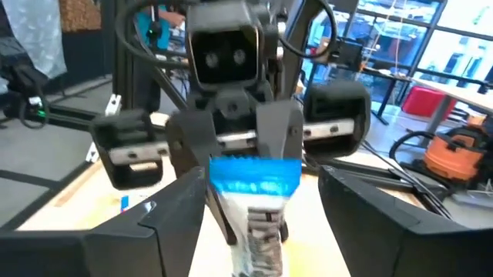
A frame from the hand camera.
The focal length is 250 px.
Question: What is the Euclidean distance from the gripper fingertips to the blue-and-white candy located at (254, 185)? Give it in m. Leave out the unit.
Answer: 0.021

